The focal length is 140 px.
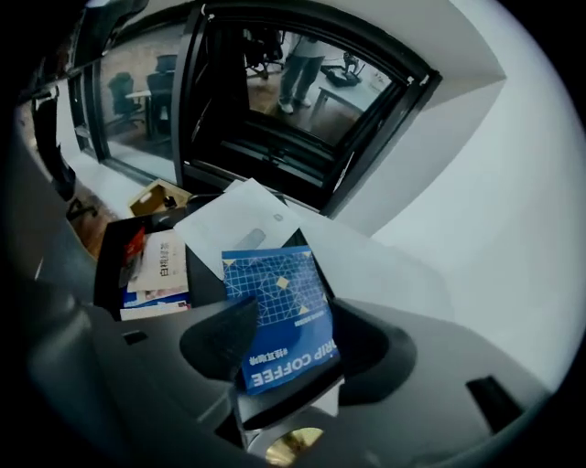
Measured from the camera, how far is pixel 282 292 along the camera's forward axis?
123 millimetres

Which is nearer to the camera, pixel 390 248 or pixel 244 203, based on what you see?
pixel 244 203

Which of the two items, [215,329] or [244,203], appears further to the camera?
[244,203]

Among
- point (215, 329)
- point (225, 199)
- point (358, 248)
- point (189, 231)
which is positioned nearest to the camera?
point (215, 329)

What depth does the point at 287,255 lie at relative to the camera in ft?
0.500

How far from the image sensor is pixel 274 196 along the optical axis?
0.199 m

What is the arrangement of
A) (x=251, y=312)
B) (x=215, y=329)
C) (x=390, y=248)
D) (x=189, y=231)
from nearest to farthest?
(x=215, y=329) < (x=251, y=312) < (x=189, y=231) < (x=390, y=248)

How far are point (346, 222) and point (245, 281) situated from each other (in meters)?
0.549

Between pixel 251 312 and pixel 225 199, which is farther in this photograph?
pixel 225 199

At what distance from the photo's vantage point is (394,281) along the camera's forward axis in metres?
0.307

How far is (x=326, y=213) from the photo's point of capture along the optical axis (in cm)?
71.4

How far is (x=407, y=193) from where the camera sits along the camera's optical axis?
12.04 inches

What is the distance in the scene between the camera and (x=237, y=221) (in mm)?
154

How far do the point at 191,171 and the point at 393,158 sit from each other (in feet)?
3.279

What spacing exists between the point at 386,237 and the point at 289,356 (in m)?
0.422

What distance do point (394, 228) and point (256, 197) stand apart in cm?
38.9

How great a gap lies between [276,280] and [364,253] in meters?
0.280

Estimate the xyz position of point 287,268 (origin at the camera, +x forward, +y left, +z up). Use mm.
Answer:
(141, 9, -39)

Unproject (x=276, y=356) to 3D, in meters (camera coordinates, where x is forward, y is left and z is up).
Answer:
(0.091, 0.015, -0.106)

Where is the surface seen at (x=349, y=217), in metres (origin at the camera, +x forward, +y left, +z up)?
(0.576, -0.236, 0.061)

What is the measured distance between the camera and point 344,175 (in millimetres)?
624

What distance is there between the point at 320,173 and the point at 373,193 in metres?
0.596

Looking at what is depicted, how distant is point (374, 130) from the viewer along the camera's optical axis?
1.569 feet
